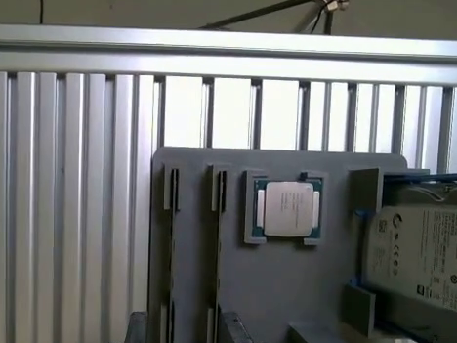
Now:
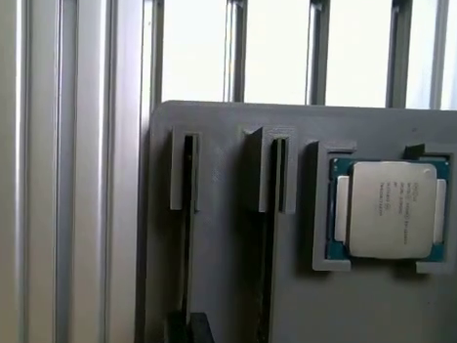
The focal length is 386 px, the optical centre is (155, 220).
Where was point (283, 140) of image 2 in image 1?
[224, 171]
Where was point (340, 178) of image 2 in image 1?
[259, 191]
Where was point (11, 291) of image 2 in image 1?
[72, 256]
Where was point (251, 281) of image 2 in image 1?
[211, 250]
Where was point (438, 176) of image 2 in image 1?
[314, 190]
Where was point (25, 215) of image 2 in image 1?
[81, 212]
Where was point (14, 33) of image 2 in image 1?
[75, 107]
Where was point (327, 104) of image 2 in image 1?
[257, 146]
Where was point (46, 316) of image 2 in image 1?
[92, 270]
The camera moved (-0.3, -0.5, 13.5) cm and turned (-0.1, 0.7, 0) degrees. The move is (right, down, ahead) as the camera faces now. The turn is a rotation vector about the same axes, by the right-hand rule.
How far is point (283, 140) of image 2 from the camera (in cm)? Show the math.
Match in image 1: (224, 171)
Lens distortion: small
Corrected for the turn = (224, 171) rotated by (0.1, -0.7, 0) degrees = (219, 170)
Shift in x = 219 − 283 = -64 px
Pixels from centre = 219 − 155 = 64 px
Depth = (focal length × move right − pixels from centre × move ahead) ÷ shift = (386 × (-0.3) − 64 × 13.5) ÷ (-64) = (-115.8 − 864) ÷ (-64) = -979.8 ÷ (-64) = 15.3 cm
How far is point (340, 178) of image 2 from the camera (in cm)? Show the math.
Match in image 1: (259, 191)
Lens distortion: small
Corrected for the turn = (259, 191) rotated by (0.1, -0.7, 0) degrees = (254, 190)
Shift in x = 254 − 340 = -86 px
Pixels from centre = 254 − 155 = 99 px
Depth = (focal length × move right − pixels from centre × move ahead) ÷ shift = (386 × (-0.3) − 99 × 13.5) ÷ (-86) = (-115.8 − 1336.5) ÷ (-86) = -1452.3 ÷ (-86) = 16.9 cm
